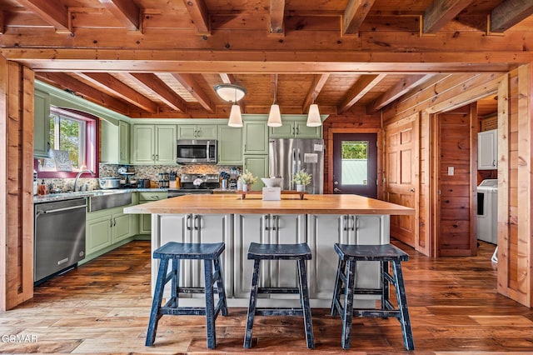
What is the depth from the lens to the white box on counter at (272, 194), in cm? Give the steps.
Opposite edges: (262, 193), (280, 193)
True size across the view ≈ 18.1 cm
Apparent size = 280 - 262 = 18 px
Focal length ≈ 280 px
Distance from the camera = focal length * true size / apparent size = 280 * 18.1 / 18 = 281.6 cm
